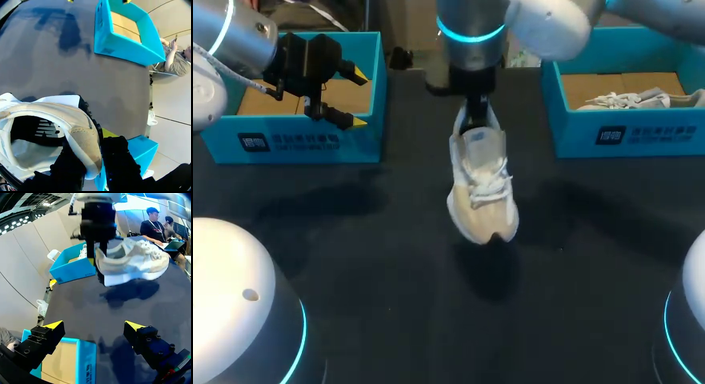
Determine whether the spot at pixel column 103, row 75 or the spot at pixel column 118, row 44 is closer to the camera.
the spot at pixel column 118, row 44
Is it the spot at pixel column 75, row 84 or the spot at pixel column 112, row 93 that's farther from the camera?
the spot at pixel column 112, row 93
Of the spot at pixel column 140, row 103 and the spot at pixel column 39, row 84, which has the smaller depth?
the spot at pixel column 39, row 84
Tell me the distance between the spot at pixel column 112, row 93 and the spot at pixel column 103, row 75. [centimeters] No need to be exact. Don't use digits.
eight centimetres
I'm wondering how far the spot at pixel column 39, row 84 is from the spot at pixel column 75, row 84. [centimeters] No need to be exact. Don't use digits.
thirteen centimetres
distance from camera to the spot at pixel column 104, row 69? [centimeters] No need to be exact. Don't use digits.
thirty-two centimetres
